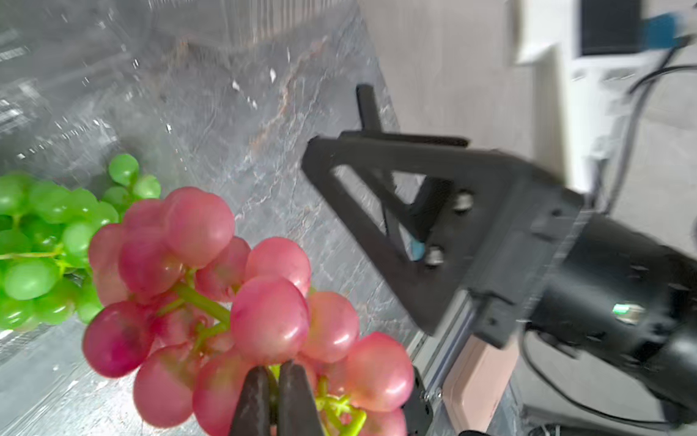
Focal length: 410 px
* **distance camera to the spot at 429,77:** 56.6 cm
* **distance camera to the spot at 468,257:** 15.4 cm
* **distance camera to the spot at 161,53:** 28.2 cm
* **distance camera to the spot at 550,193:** 15.2 cm
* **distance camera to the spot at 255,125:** 35.2 cm
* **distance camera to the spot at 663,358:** 19.0 cm
